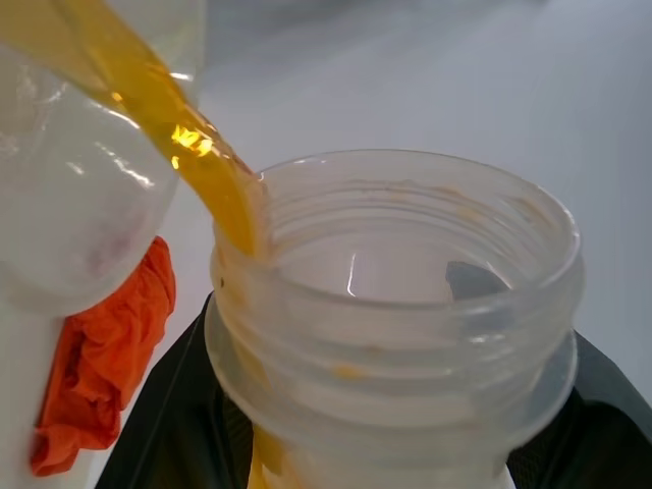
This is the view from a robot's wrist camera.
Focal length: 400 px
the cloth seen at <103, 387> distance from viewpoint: 427 mm
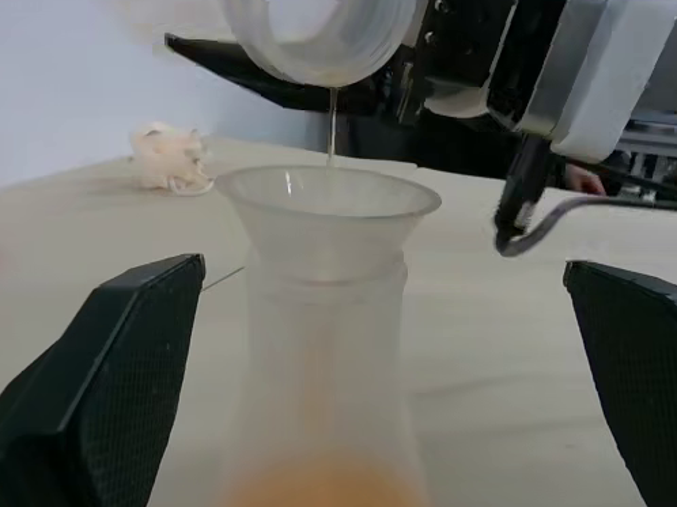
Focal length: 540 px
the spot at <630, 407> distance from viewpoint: 79 mm
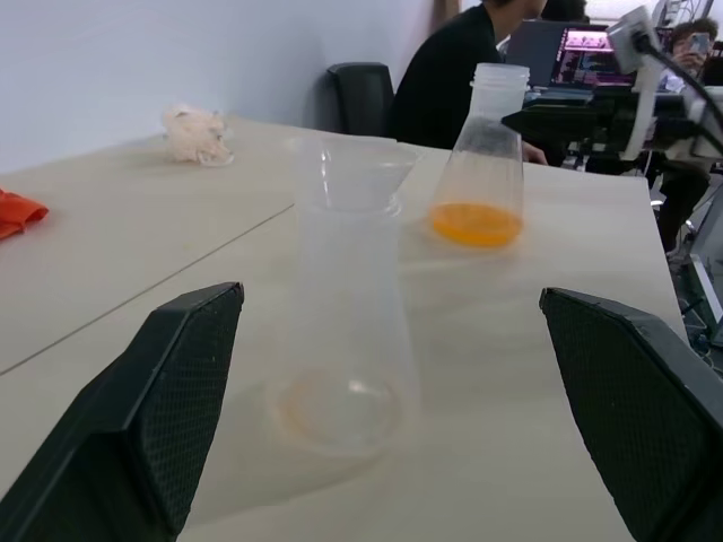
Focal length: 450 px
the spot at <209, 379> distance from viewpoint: 78 mm
